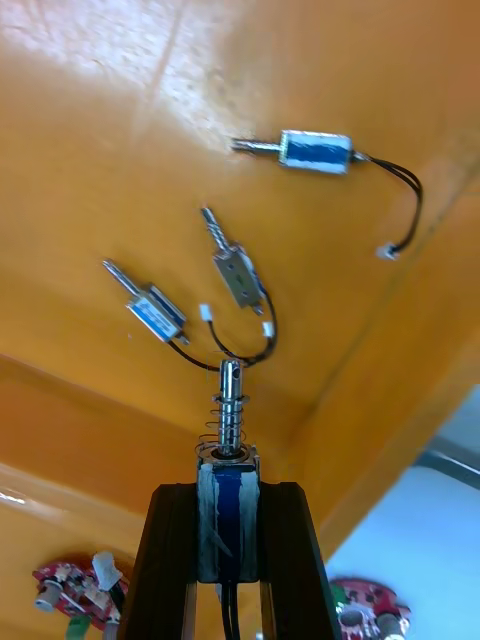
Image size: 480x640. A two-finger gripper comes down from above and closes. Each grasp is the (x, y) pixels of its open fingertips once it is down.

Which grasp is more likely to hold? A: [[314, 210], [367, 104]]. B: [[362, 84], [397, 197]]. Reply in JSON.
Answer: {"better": "A", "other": "slips"}

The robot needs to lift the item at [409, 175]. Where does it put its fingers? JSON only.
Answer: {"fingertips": [[318, 198], [360, 117]]}

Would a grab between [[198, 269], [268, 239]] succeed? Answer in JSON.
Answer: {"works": true}

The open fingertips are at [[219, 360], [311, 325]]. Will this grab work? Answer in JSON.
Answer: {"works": false, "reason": "misses"}

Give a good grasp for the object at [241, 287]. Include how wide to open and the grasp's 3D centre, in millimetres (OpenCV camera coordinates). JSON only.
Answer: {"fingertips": [[205, 280], [270, 249]], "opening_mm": 37, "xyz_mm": [4, -23, 204]}

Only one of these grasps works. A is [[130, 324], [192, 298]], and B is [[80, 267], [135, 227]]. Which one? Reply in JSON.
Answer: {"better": "A", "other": "misses"}

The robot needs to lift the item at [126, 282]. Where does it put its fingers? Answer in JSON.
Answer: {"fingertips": [[128, 321], [172, 279]]}

